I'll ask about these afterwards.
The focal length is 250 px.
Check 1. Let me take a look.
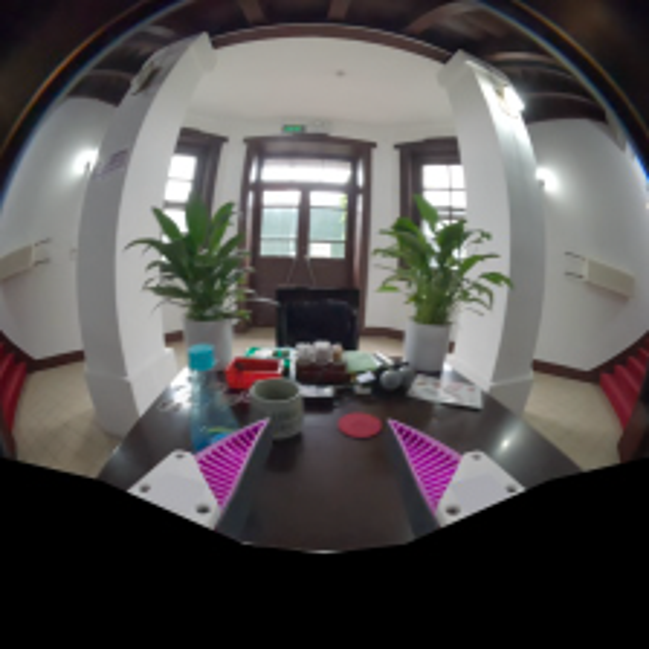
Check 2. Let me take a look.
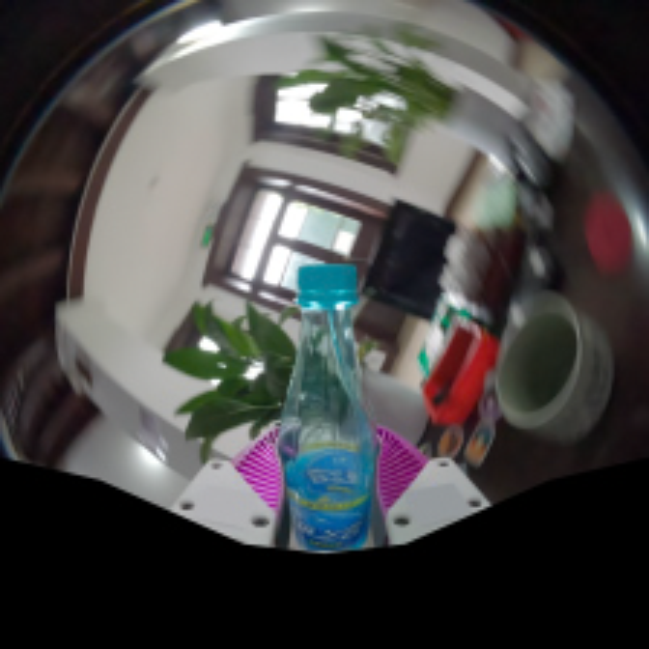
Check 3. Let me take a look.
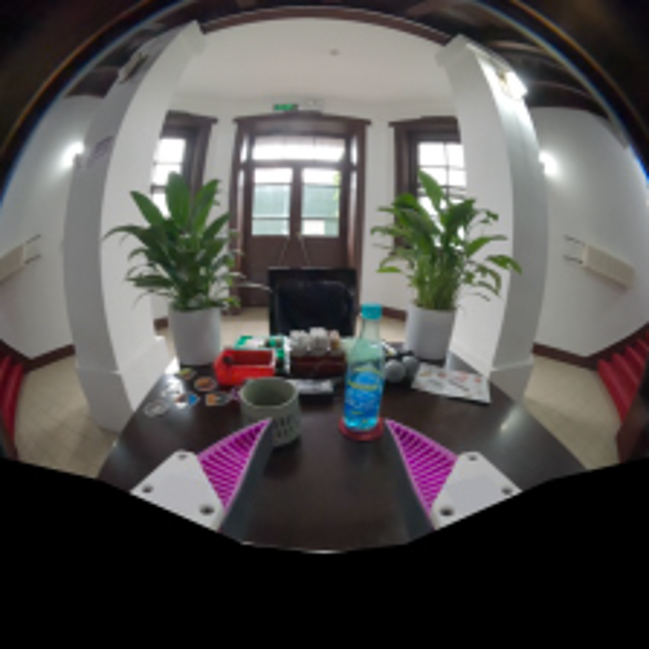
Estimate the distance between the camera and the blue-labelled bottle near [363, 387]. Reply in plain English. Measured from the camera, the blue-labelled bottle near [363, 387] is 39 centimeters away.
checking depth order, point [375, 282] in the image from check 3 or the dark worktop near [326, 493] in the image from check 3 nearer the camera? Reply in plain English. Of the two, point [375, 282] in the image from check 3 and the dark worktop near [326, 493] in the image from check 3, the one nearest the camera is the dark worktop near [326, 493] in the image from check 3.
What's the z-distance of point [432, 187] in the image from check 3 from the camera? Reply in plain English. Relative to the camera, point [432, 187] in the image from check 3 sits at a depth of 66 centimeters.
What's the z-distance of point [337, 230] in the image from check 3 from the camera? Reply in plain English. Point [337, 230] in the image from check 3 has a depth from the camera of 437 centimeters.
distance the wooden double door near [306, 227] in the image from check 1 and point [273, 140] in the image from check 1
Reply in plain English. In the real scene, the wooden double door near [306, 227] in the image from check 1 and point [273, 140] in the image from check 1 are separated by 169 centimeters, point to point.
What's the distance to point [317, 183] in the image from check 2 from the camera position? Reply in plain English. Point [317, 183] in the image from check 2 lies at roughly 368 centimeters from the camera.
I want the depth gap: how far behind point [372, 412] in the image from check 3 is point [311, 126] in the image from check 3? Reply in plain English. How much farther point [311, 126] in the image from check 3 is than point [372, 412] in the image from check 3 from the camera: 297 centimeters.
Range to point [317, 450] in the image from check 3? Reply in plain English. Point [317, 450] in the image from check 3 appears at a camera distance of 39 centimeters.
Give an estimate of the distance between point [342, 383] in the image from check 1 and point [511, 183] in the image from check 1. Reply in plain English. The distance separating point [342, 383] in the image from check 1 and point [511, 183] in the image from check 1 is roughly 124 centimeters.
